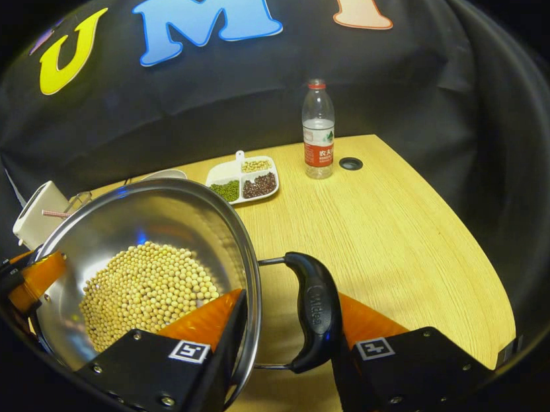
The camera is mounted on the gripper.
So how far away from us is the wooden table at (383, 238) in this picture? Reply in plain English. 296 mm.
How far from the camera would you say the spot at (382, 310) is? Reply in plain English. Maybe 212 mm.
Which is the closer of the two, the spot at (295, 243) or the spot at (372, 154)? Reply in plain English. That's the spot at (295, 243).
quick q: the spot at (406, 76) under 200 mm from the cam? no
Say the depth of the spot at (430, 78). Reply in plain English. 375 mm.
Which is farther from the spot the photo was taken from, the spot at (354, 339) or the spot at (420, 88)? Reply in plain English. The spot at (420, 88) is more distant.
